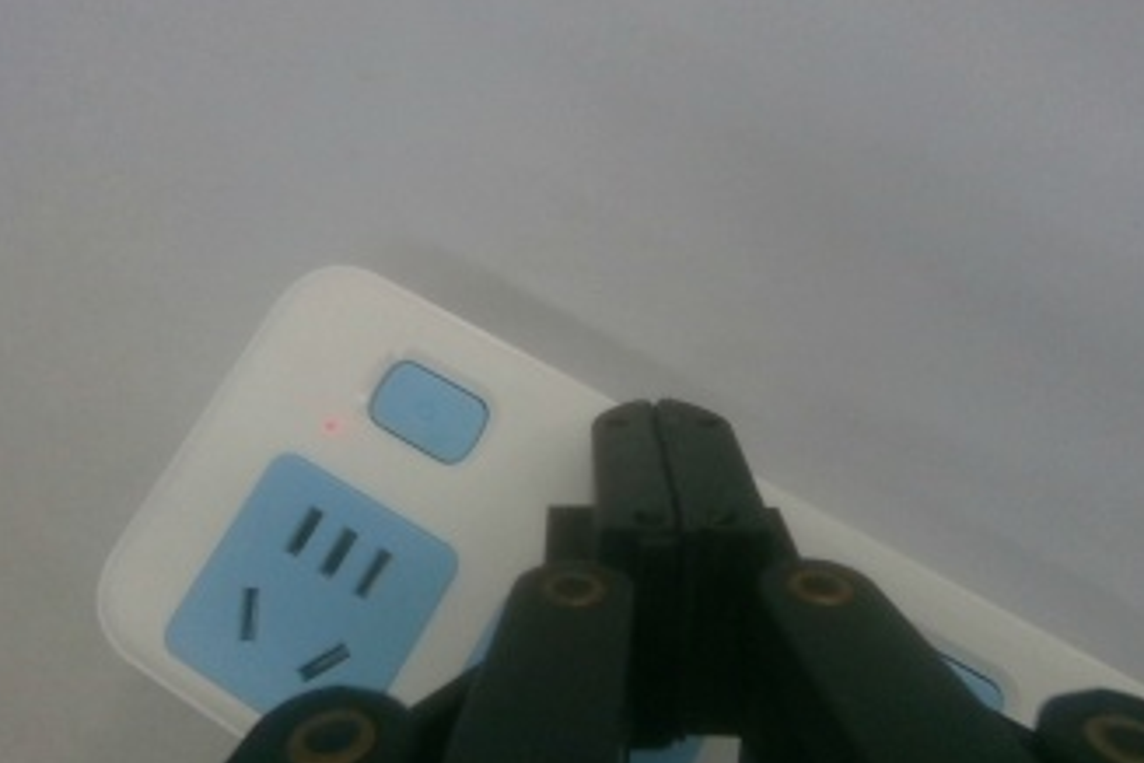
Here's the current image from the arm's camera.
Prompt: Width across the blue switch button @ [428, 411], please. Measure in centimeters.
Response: 1.1 cm

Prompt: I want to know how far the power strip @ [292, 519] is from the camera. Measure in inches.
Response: 4.5 in

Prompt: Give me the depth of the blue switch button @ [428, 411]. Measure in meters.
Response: 0.118 m

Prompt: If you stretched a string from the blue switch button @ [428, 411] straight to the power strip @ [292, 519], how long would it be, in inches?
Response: 1.0 in

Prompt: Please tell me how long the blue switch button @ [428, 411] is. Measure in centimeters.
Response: 1.9 cm

